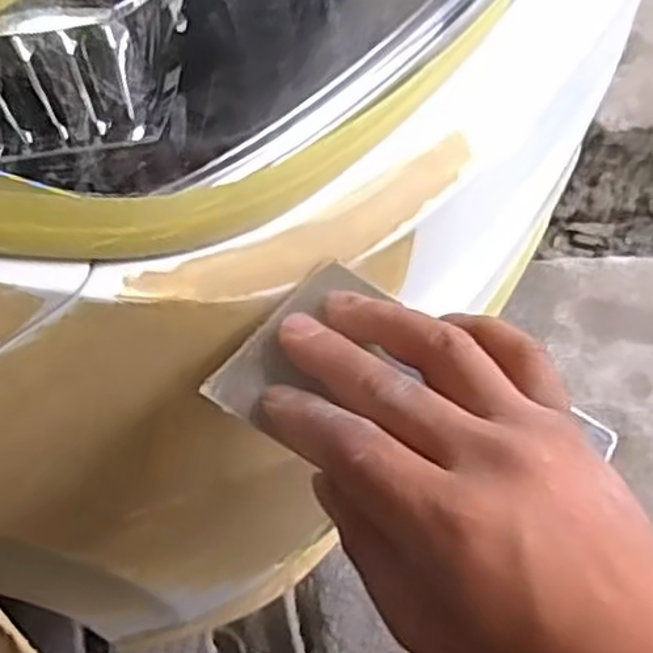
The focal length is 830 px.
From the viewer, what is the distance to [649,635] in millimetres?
246

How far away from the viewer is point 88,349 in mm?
287

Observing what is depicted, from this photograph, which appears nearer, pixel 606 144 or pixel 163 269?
pixel 163 269

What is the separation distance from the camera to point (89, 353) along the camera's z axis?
11.35 inches

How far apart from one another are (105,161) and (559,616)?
18.5cm

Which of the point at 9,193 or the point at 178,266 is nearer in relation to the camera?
the point at 9,193

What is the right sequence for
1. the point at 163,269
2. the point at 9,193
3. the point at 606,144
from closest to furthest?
the point at 9,193 < the point at 163,269 < the point at 606,144

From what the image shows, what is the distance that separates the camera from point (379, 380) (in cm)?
27.5

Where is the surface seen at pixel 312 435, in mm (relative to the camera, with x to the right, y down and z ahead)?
(-5, 35, 268)

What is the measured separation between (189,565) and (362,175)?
0.235 meters

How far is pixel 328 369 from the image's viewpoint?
28.6 centimetres

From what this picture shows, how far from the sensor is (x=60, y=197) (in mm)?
248

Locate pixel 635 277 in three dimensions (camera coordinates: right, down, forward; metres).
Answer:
(0.364, -0.056, 1.093)

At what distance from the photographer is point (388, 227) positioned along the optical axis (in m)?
0.346

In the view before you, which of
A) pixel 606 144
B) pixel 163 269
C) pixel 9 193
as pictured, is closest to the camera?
pixel 9 193

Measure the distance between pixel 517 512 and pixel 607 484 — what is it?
0.133 feet

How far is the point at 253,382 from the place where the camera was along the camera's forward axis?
29.9 centimetres

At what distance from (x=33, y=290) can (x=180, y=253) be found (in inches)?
2.13

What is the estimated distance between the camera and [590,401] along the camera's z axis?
1.009 metres

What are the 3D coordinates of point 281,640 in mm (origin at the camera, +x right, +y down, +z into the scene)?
(-46, 312, 813)

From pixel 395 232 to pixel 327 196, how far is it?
3.5 centimetres

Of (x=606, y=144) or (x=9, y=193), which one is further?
(x=606, y=144)

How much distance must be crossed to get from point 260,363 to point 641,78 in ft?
3.870
